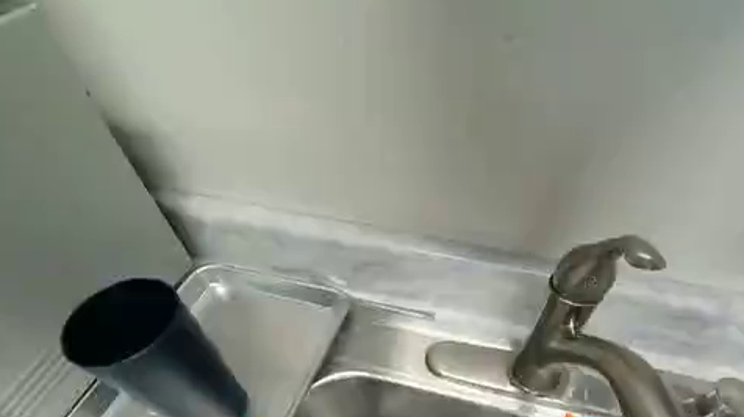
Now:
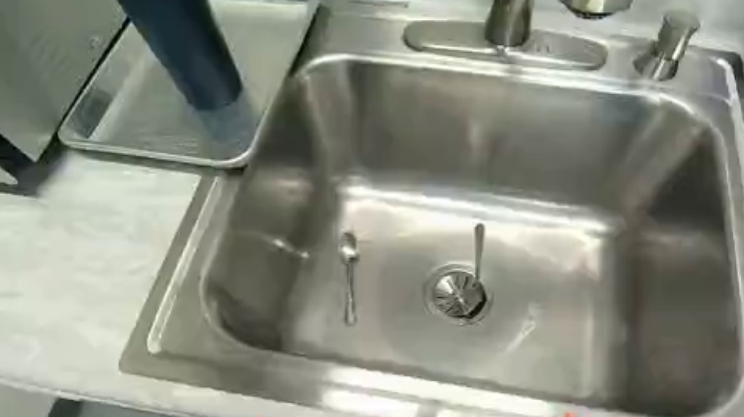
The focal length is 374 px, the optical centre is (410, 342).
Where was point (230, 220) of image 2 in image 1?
out of view
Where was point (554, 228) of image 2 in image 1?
out of view
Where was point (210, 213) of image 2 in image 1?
out of view
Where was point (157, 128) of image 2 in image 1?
out of view
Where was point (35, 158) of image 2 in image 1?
out of view
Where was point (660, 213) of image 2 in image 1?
out of view
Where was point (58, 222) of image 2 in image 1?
out of view
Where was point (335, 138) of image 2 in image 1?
out of view
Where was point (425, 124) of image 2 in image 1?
out of view
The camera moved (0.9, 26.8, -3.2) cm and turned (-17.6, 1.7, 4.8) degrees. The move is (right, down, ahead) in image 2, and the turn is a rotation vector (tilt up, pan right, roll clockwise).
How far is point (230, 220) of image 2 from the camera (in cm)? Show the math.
Same point in image 1: out of view, so can't triangulate
Depth: about 42.0 cm
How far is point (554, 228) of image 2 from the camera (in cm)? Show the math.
Same point in image 1: out of view, so can't triangulate
Depth: about 60.1 cm
